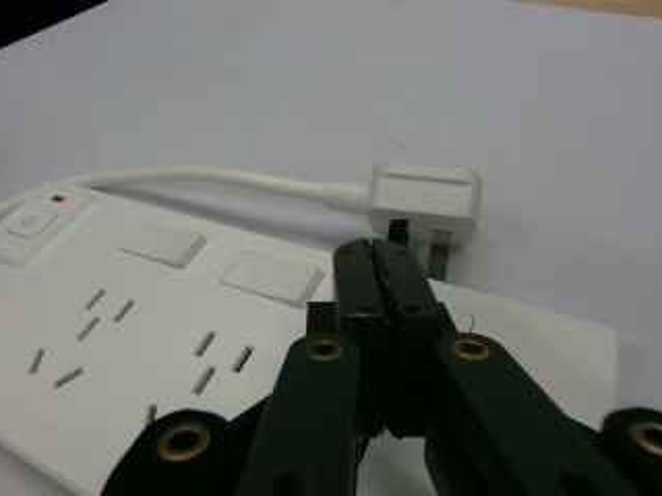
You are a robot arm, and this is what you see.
<question>dist pixel 528,29 to pixel 216,265 in mm?</question>
<answer>247 mm.</answer>
<question>The strip at 131,342 — depth in mm?</question>
<answer>126 mm.</answer>
<question>how far behind pixel 267,296, depth-wise, is pixel 212,79 in mm?</question>
<answer>156 mm.</answer>
<question>Compute the depth difference, pixel 507,42 minus pixel 216,265. (Unit: mm)</question>
<answer>125 mm.</answer>
<question>Estimate the extra distance from the camera to pixel 584,116 compared with pixel 561,457. (Unit: mm)</question>
<answer>158 mm.</answer>
<question>For the log: distance between the strip at 131,342 and pixel 584,116 in mm?</question>
<answer>211 mm.</answer>
<question>Camera-to-pixel 528,29 range in mm?</question>
<answer>273 mm.</answer>
<question>Could you tell me how far apart pixel 212,79 and pixel 561,457 really are in mm?</question>
<answer>288 mm.</answer>
